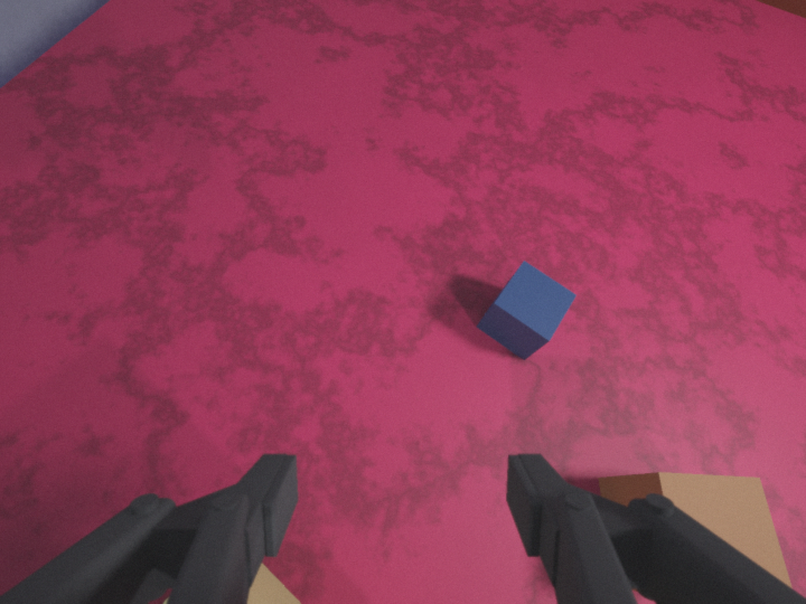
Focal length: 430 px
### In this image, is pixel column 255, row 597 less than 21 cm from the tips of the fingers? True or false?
True.

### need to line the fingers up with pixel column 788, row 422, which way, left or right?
right

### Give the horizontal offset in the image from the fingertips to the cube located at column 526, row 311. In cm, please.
6.4 right

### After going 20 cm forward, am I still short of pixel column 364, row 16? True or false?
True.

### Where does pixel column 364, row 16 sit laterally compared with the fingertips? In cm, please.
3.2 left

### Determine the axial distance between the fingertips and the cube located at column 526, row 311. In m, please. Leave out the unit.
0.121

